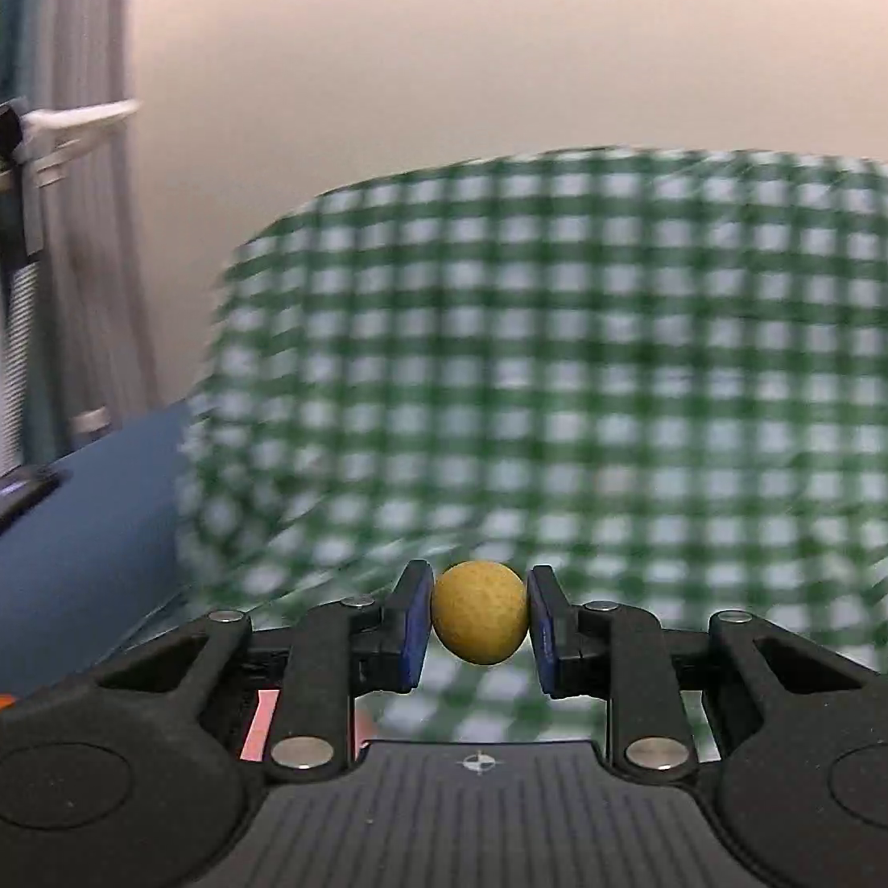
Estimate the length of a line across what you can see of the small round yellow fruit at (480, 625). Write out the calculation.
Actual size ~ 2.4 cm
Edge pixels: (480, 559), (480, 665)
Apparent size = 665 - 559 = 106 px
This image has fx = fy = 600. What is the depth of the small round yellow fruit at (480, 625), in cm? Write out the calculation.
Distance from the camera = focal length * actual size / apparent size = 600 * 2.4 / 106 = 13.6 cm
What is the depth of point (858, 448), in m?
0.594
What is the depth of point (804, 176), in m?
0.601
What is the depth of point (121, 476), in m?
0.519
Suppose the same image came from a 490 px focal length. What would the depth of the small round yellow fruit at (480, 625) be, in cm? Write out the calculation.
Distance from the camera = focal length * actual size / apparent size = 490 * 2.4 / 106 = 11.1 cm
